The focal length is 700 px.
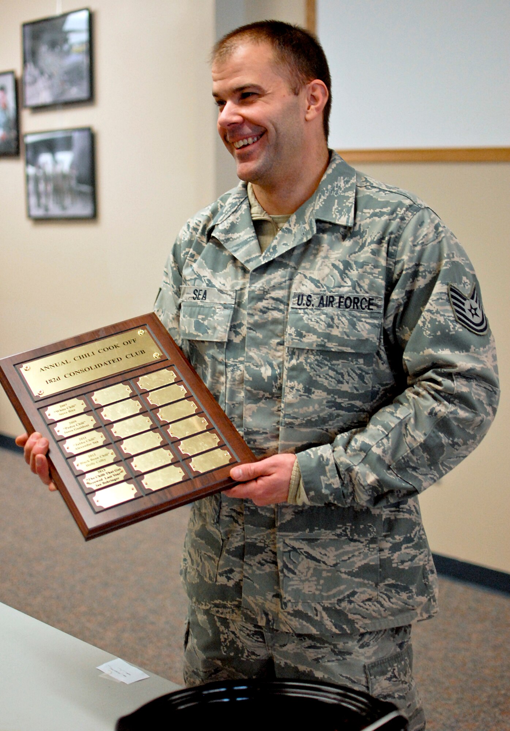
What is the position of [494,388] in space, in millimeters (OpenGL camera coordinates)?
(391, -38, -1140)

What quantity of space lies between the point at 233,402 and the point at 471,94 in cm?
178

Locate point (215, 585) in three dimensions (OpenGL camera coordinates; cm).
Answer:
(-7, -41, -131)

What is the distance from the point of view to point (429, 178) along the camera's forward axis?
2.64 m

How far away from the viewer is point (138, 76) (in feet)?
11.4

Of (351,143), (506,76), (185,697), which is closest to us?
(185,697)

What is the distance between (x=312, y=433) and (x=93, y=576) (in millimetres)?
1930

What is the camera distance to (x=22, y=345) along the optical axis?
4418 millimetres

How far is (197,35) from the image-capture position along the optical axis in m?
3.15

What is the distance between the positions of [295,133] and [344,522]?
26.8 inches

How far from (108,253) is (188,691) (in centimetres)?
322

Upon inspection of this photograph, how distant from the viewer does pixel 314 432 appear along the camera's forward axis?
3.99 feet

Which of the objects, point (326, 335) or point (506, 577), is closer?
point (326, 335)

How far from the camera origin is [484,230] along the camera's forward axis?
8.32 feet

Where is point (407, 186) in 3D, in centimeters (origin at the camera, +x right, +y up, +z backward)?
(59, 69, -271)

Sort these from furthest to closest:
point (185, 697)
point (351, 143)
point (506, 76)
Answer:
point (351, 143), point (506, 76), point (185, 697)

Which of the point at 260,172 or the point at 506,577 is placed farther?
the point at 506,577

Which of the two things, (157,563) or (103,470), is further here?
(157,563)

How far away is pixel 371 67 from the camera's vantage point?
8.84 feet

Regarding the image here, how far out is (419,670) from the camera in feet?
7.29

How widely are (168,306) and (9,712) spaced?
0.76 m

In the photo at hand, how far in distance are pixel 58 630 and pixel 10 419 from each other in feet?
11.7

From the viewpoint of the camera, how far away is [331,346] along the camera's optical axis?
1.19 m
